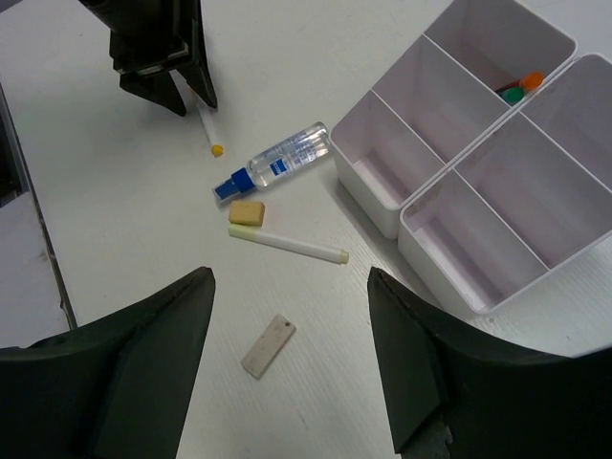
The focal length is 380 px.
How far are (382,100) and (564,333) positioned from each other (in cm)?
23.7

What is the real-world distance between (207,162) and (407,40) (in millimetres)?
271

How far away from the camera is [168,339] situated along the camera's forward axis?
0.102 meters

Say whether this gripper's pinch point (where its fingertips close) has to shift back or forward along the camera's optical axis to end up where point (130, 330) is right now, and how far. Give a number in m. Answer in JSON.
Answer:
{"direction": "back", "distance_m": 0.065}

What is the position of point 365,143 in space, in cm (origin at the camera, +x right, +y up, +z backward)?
(5.8, 8.9, -36.4)

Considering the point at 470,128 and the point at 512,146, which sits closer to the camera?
the point at 512,146

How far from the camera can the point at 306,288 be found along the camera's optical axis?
1.145 feet

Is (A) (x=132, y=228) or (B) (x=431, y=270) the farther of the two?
(A) (x=132, y=228)

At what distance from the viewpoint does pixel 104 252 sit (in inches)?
15.83

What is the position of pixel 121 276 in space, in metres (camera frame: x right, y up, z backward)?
(-0.192, -0.043, -0.388)

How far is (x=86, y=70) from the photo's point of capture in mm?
513

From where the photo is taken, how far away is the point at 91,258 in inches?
15.86

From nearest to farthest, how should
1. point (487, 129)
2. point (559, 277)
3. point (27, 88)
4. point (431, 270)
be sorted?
point (487, 129)
point (431, 270)
point (559, 277)
point (27, 88)

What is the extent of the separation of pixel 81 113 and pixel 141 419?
515 millimetres

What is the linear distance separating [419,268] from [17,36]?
68.1 centimetres

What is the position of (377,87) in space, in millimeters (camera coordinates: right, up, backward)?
(58, 120, -304)

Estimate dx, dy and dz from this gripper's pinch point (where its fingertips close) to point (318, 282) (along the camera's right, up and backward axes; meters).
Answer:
(0.018, -0.027, -0.199)

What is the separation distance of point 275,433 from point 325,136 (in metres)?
0.276

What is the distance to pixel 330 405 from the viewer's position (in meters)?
0.310

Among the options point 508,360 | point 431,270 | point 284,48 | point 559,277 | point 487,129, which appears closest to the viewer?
point 508,360

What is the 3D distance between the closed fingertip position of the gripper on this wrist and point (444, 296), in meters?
0.191

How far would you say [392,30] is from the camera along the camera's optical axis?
441 millimetres

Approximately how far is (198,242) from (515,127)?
298 mm

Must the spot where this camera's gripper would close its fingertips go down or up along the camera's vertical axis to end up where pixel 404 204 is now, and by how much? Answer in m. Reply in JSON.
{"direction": "up", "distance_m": 0.040}

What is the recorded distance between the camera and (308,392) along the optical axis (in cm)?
31.7

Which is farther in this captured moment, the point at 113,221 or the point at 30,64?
the point at 30,64

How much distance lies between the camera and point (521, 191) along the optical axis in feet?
0.957
